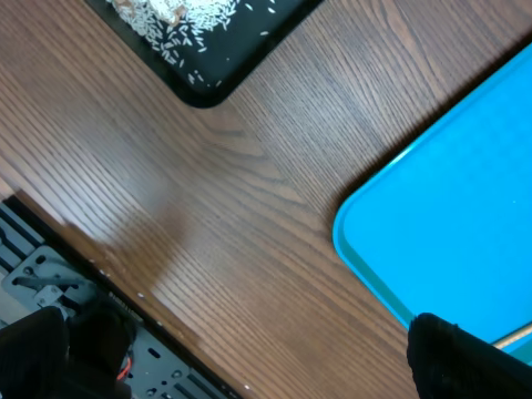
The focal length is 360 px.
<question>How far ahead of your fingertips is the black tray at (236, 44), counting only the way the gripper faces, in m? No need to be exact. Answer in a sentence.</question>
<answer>Measured along the approach axis, the fingertips are short of the black tray at (236, 44) by 0.25 metres.</answer>
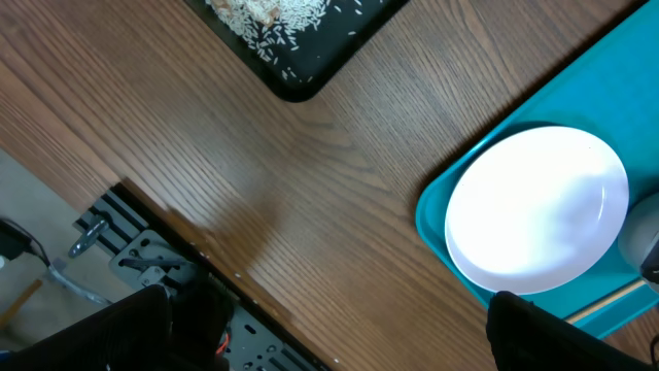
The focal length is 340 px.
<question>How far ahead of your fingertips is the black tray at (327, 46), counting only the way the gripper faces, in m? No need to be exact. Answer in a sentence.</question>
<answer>Measured along the approach axis, the fingertips are short of the black tray at (327, 46) by 0.25 metres.</answer>
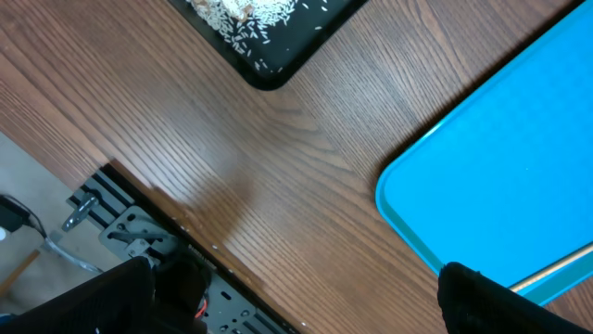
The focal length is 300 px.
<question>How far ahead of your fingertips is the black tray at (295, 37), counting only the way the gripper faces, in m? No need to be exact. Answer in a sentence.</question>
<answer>Measured along the approach axis, the fingertips are short of the black tray at (295, 37) by 0.26 metres.</answer>
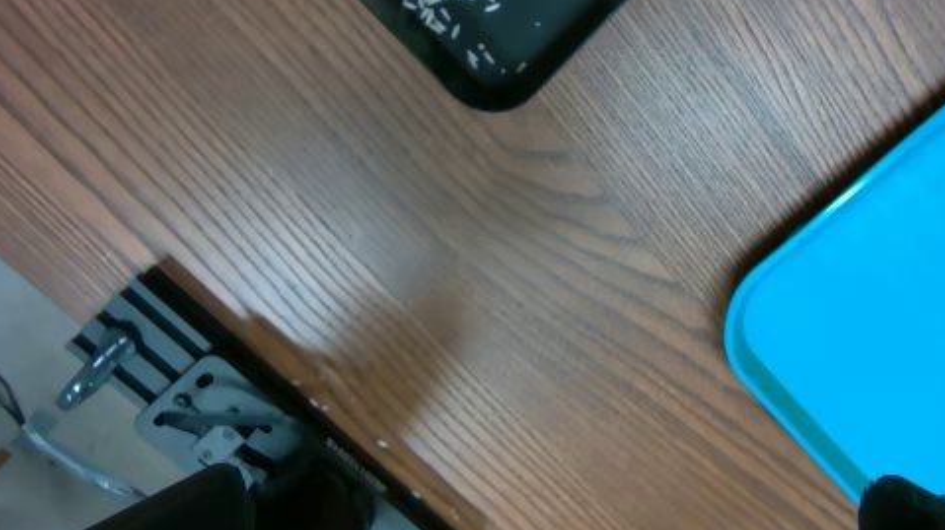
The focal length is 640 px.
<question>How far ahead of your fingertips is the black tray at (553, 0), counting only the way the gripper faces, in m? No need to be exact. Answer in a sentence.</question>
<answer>Measured along the approach axis, the fingertips are short of the black tray at (553, 0) by 0.25 metres.</answer>
